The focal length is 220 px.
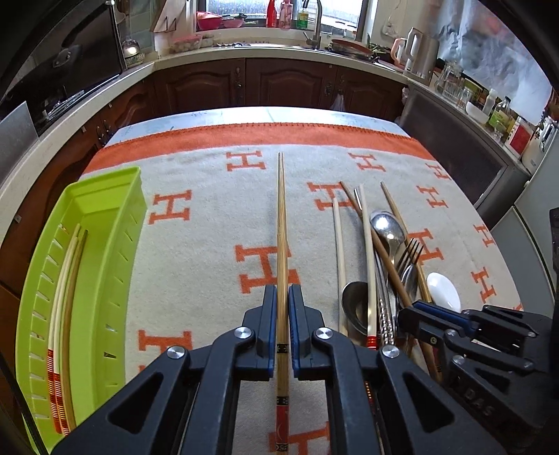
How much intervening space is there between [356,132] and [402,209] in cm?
19.0

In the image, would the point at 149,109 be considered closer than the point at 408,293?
No

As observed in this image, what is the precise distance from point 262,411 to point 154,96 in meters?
0.94

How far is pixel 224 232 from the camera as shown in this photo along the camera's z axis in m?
0.19

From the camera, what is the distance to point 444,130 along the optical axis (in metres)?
0.56

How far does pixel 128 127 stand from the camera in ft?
1.09

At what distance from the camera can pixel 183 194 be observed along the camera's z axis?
21.3cm

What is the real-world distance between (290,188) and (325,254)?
8.6cm

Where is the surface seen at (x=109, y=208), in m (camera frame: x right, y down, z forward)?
(-0.193, -0.033, 0.189)

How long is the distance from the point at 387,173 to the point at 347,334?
235 mm

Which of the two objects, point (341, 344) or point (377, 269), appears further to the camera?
point (377, 269)

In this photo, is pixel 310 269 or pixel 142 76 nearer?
pixel 310 269

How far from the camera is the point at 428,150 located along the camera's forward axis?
0.68 m

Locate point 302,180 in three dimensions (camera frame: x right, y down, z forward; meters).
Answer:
(0.027, -0.065, 0.239)

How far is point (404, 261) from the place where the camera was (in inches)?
6.97

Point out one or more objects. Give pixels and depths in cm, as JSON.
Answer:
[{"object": "green slotted tray", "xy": [105, 224], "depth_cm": 17.9}, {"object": "light wooden chopstick", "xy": [281, 224], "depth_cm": 15.4}]

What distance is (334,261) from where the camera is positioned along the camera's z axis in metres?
0.18

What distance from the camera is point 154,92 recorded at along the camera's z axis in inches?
22.93
